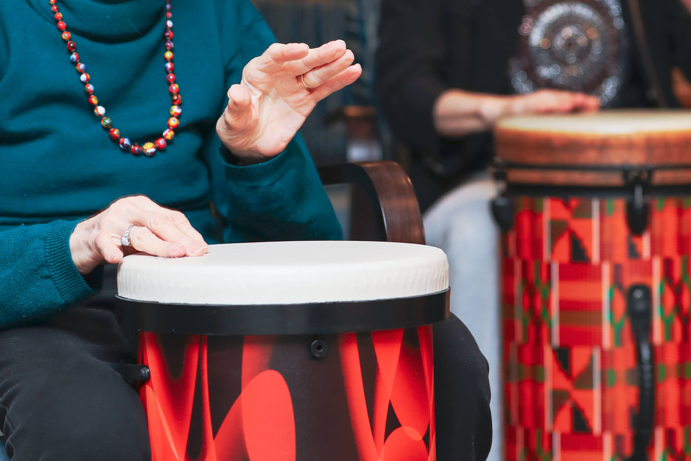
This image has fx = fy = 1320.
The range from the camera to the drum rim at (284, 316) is 117 cm.
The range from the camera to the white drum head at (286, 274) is 116 cm.
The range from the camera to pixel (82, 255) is 130 cm.
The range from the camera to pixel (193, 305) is 118 cm.
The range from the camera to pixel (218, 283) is 117 cm.
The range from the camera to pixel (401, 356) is 124 cm.
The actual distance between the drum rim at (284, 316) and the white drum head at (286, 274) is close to 4 cm.
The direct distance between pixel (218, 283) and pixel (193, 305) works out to 3 cm.
